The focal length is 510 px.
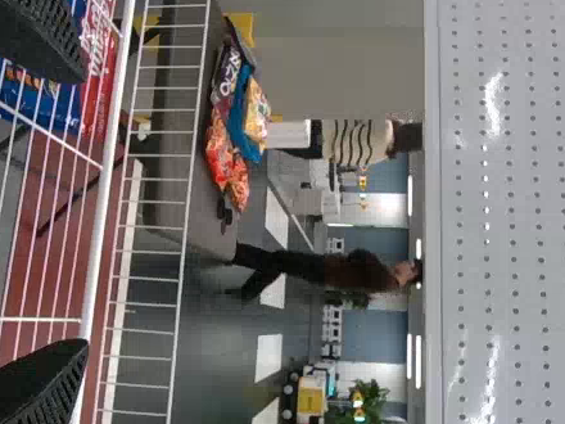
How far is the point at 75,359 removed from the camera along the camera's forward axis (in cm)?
15.0

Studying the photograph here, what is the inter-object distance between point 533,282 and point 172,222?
0.911m

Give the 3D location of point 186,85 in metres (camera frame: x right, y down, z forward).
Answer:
(-0.246, -0.326, 1.304)

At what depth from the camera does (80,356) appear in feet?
0.501

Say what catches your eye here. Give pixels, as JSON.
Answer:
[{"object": "dark desk", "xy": [173, 161]}]

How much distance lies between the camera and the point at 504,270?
46.6 centimetres

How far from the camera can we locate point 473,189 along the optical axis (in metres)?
0.486

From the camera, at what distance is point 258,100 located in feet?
5.444

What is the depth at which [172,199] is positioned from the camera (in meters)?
1.215

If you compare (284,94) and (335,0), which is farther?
(284,94)

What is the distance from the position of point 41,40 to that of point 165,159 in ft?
3.507

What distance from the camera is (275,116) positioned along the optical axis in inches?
95.90

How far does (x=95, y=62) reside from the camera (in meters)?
0.553

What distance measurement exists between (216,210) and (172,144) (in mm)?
392

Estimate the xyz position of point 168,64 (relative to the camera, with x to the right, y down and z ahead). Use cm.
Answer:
(-27.1, -35.2, 120.8)

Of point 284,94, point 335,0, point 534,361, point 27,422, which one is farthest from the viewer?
point 284,94

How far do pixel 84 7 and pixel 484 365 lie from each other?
52.9cm

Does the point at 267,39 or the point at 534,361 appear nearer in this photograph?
the point at 534,361
